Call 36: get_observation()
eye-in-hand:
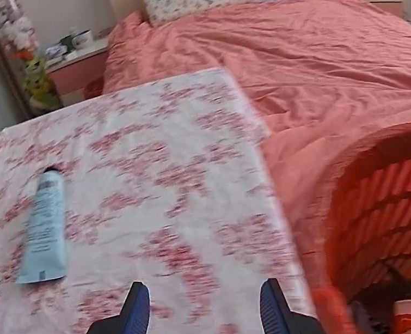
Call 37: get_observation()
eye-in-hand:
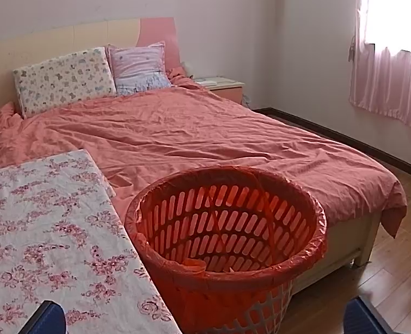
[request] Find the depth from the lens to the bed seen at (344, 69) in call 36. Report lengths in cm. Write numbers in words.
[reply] ninety-four centimetres
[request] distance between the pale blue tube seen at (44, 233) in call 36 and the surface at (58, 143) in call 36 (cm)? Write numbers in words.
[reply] sixteen centimetres
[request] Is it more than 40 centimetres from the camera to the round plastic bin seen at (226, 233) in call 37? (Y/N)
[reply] Y
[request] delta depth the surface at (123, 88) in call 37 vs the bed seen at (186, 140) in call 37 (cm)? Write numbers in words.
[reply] seventy-eight centimetres
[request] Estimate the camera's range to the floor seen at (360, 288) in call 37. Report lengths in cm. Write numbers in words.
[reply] one hundred twenty-two centimetres
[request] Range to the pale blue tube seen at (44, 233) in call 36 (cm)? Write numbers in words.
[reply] twenty-two centimetres
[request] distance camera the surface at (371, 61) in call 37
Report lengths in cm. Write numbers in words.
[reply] two hundred twenty-seven centimetres
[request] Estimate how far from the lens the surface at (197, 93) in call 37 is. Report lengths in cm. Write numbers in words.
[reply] two hundred nineteen centimetres
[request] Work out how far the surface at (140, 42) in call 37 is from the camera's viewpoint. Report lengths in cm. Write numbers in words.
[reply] two hundred thirty-nine centimetres
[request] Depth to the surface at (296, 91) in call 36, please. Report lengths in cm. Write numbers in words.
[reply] eighty-four centimetres
